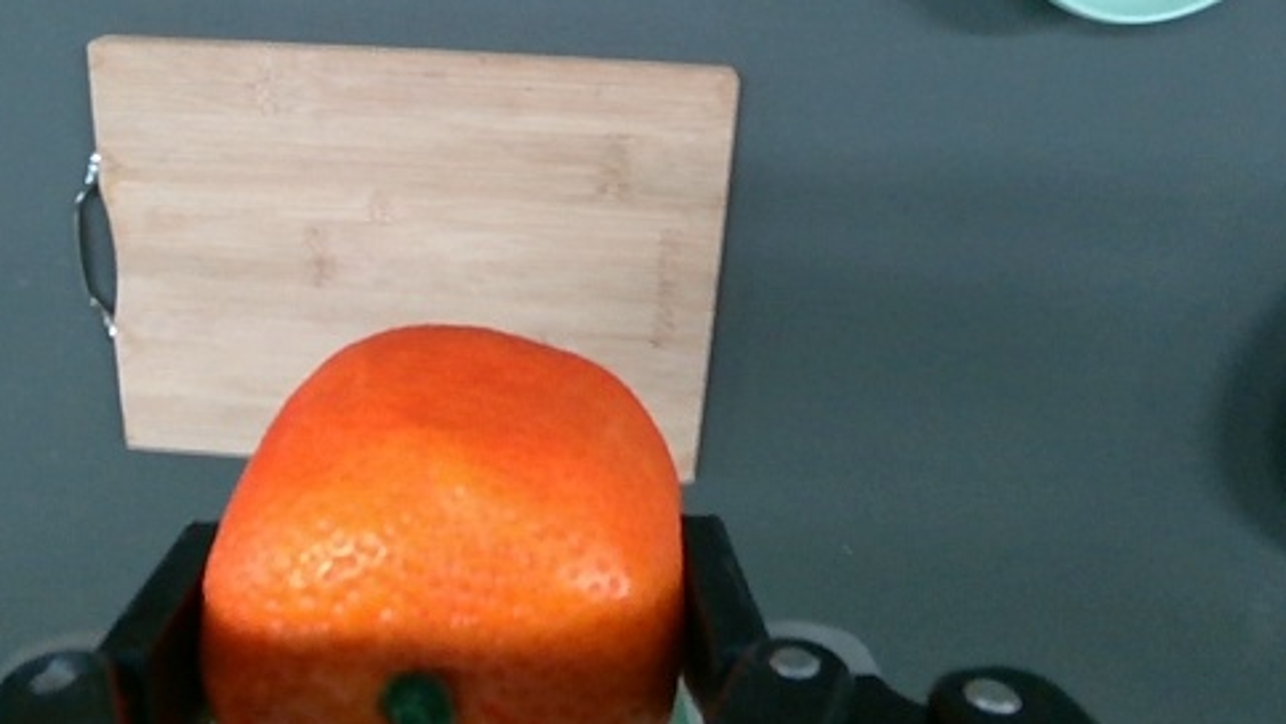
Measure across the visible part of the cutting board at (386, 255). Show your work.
Actual size ≈ 32.6 cm
Edges: (114, 241), (717, 272)
Size in the image = √((717 - 114)² + (272 - 241)²) = 604 px
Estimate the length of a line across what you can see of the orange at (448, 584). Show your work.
Actual size ≈ 6.1 cm
Edges: (206, 584), (680, 584)
Size in the image = 680 - 206 = 474 px
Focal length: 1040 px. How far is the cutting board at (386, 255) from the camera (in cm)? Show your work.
Distance from the camera = focal length × actual size / size in the image = 1040 × 32.6 / 604 = 56.1 cm
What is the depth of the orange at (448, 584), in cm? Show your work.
Distance from the camera = focal length × actual size / size in the image = 1040 × 6.1 / 474 = 13.4 cm
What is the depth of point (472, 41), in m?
0.53
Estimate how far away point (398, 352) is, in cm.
15.4
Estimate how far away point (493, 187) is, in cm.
53.8
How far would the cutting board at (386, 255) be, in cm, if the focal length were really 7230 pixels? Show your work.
Distance from the camera = focal length × actual size / size in the image = 7230 × 32.6 / 604 = 390.2 cm
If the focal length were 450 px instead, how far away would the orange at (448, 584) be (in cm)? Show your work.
Distance from the camera = focal length × actual size / size in the image = 450 × 6.1 / 474 = 5.8 cm
